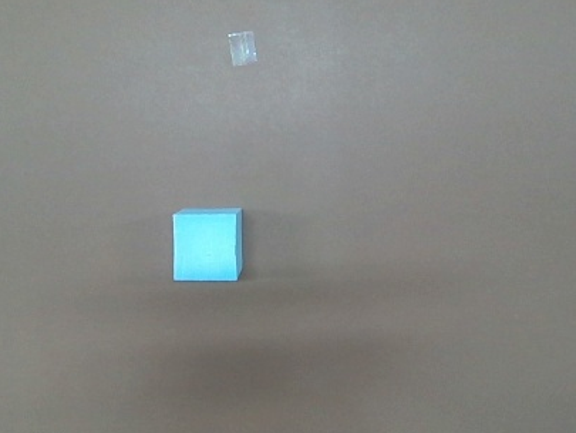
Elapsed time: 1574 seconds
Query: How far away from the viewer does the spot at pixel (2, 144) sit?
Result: Close to 54.2 cm.
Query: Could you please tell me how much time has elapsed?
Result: The elapsed time is 1574 seconds.
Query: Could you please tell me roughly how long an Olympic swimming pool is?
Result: An Olympic swimming pool is 50 metres long.
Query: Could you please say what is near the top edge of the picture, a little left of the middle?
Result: A small, clear, shiny square
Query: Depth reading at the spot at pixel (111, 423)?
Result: 58.0 cm from the camera.
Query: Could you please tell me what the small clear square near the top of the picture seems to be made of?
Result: It seems to be made of thin, clear plastic, like a piece of tape.
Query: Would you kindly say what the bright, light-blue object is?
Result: It is a cube-shaped block.
